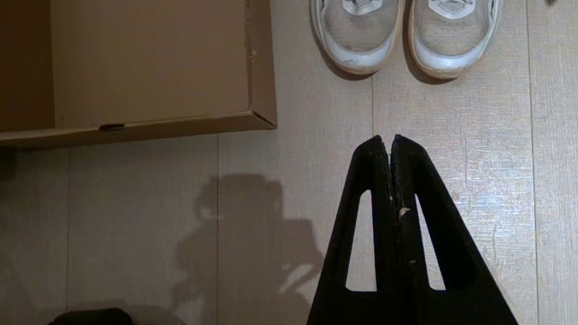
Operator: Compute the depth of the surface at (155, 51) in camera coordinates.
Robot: 64.7 cm
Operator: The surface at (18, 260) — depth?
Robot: 66.7 cm
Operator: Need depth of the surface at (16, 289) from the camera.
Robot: 66.5 cm
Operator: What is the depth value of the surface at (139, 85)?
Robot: 64.9 cm
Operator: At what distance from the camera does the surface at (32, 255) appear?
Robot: 66.4 cm
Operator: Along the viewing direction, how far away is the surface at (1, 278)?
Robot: 67.0 cm
